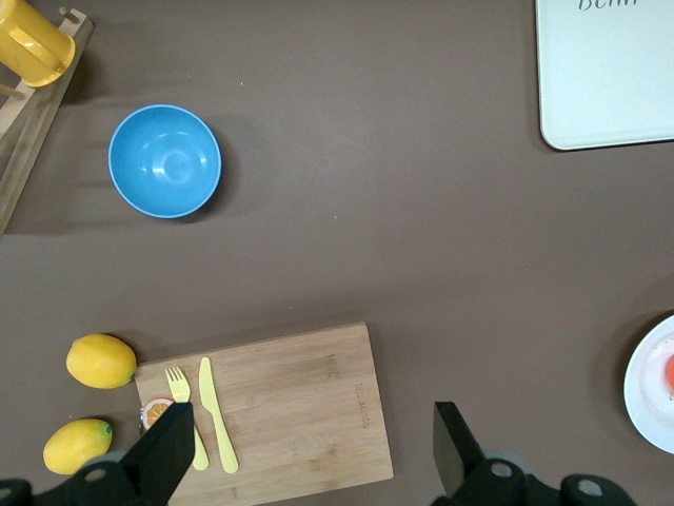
- the wooden cutting board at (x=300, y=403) approach depth from the gripper tips: 39.4 centimetres
- gripper lateral delta to the wooden cutting board: left: 4.6 centimetres
